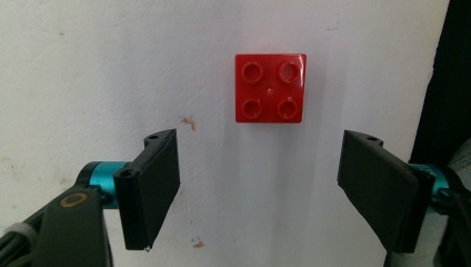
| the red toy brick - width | 1.2 in |
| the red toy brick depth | 4.3 in |
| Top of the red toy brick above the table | 1.7 in |
